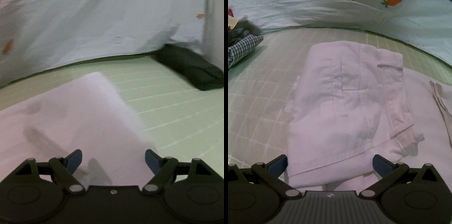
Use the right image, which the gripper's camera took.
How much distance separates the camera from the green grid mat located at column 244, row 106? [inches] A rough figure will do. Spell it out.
Nine inches.
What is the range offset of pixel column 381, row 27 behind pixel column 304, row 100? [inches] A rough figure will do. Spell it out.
Nine inches.
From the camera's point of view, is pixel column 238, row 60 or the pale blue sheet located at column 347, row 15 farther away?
The pale blue sheet located at column 347, row 15.
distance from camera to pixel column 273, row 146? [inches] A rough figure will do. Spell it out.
Seven inches.
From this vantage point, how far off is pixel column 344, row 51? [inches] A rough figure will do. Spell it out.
Eight inches.
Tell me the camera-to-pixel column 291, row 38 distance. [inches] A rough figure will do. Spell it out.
Fifteen inches.
